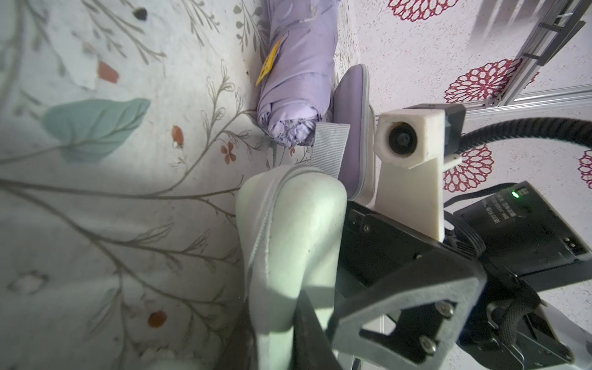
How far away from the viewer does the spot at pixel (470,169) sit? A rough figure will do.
Roughly 0.69 metres.
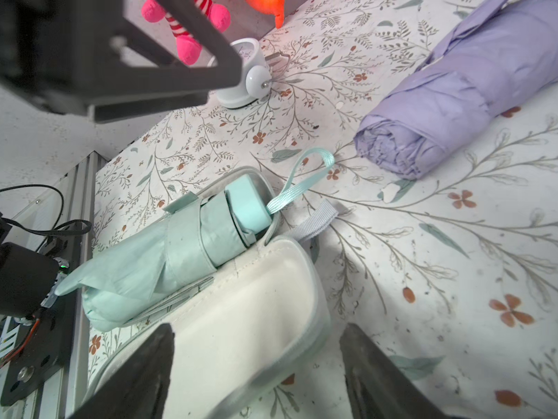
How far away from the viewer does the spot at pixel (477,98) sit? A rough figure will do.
Roughly 0.15 metres.
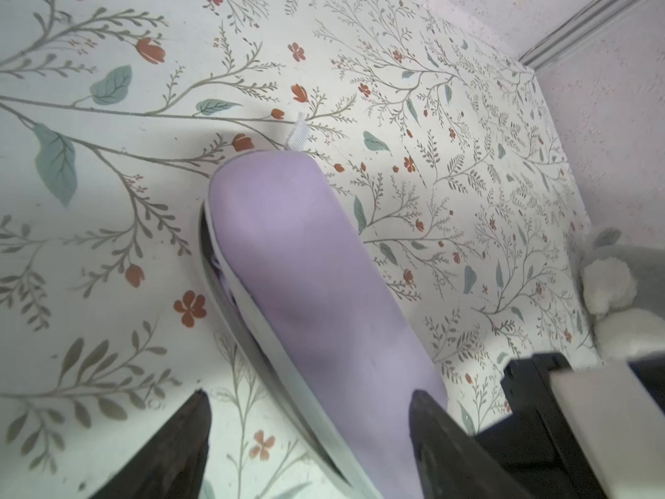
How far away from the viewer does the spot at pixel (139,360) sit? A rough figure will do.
Roughly 0.12 metres.
